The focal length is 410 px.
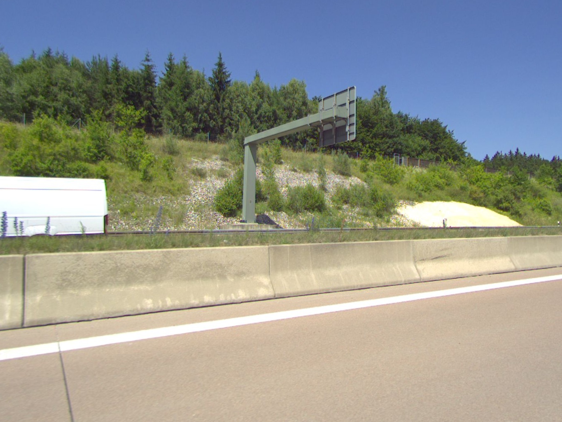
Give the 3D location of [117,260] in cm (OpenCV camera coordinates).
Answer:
(-223, 64, 546)

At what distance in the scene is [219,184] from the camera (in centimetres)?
3881

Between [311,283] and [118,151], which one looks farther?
[118,151]

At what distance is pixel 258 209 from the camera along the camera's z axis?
117 feet

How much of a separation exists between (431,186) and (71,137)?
44311 mm

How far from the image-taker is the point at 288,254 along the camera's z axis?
7.02 meters

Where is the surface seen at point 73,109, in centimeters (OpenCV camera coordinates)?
(-3070, -1441, 5869)

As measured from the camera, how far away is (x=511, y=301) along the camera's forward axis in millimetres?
6508

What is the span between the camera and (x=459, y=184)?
5791 centimetres

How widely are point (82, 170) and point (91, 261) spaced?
29.5 metres

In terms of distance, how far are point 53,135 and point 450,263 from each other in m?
38.1

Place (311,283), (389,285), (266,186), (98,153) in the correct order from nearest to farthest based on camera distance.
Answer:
(311,283) → (389,285) → (98,153) → (266,186)

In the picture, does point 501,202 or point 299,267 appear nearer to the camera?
point 299,267

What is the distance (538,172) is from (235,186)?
70.9 metres

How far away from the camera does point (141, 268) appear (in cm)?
567

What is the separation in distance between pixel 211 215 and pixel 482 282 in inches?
1034

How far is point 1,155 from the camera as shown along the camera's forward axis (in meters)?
28.7

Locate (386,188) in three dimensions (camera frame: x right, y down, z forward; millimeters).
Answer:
(12101, -2522, 46993)

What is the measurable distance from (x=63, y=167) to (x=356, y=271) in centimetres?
3017

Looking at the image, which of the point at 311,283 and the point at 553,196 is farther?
the point at 553,196

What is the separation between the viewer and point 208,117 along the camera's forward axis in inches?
2654

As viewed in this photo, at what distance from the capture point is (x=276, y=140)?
50.7 metres

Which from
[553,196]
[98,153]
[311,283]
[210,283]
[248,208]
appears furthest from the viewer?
[553,196]
